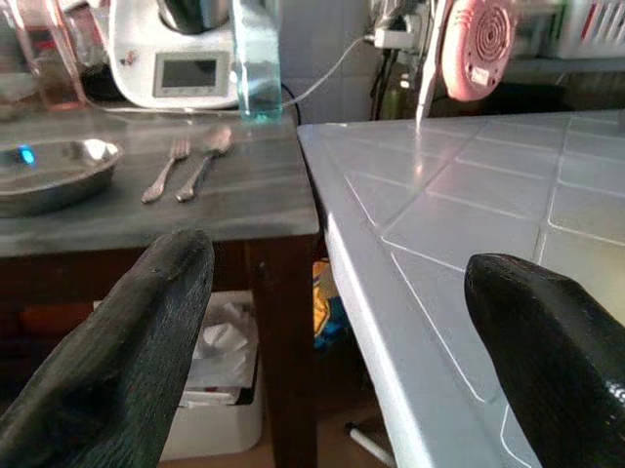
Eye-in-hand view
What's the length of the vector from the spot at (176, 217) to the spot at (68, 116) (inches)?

20.1 inches

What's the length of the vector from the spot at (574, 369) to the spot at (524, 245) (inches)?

9.9 inches

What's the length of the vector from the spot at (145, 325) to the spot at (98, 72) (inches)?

35.4 inches

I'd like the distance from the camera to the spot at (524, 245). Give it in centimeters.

28.8 centimeters

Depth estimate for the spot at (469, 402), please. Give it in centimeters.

17.0 centimeters

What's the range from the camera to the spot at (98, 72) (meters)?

0.792 meters

